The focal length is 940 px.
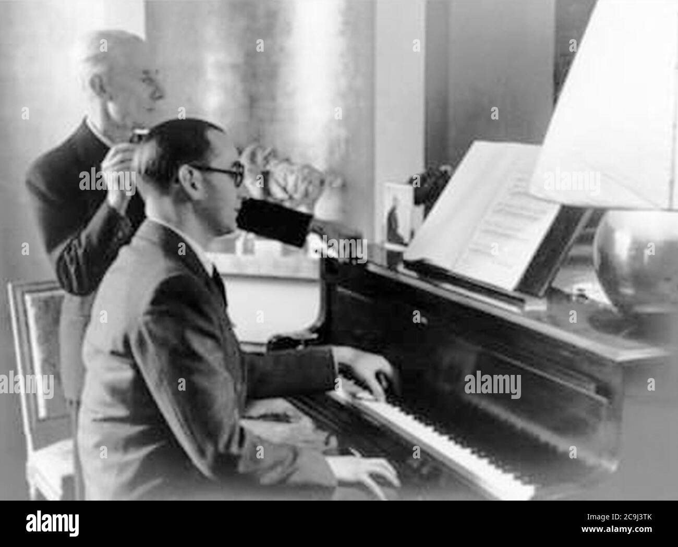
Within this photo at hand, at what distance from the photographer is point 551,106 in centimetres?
185

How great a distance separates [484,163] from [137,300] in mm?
680

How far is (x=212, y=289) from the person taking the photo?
169cm

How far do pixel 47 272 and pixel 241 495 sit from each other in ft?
1.81

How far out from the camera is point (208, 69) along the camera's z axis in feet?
5.80

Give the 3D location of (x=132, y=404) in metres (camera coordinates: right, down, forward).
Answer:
(-0.36, 0.23, 1.65)

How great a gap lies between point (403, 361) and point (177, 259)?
46 cm

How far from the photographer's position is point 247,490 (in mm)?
1718

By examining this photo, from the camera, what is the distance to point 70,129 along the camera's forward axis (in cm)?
173

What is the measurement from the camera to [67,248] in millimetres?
1728

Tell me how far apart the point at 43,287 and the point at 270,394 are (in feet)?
1.55

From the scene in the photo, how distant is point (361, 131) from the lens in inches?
72.1

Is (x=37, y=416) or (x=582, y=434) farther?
(x=37, y=416)

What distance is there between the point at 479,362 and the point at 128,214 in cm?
68

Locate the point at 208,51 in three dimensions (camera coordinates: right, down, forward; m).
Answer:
(-0.25, -0.42, 1.77)

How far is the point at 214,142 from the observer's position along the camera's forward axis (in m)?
1.71

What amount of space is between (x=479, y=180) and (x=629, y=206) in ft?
1.20

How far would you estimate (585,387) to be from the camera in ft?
4.63

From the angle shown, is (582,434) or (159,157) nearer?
(582,434)
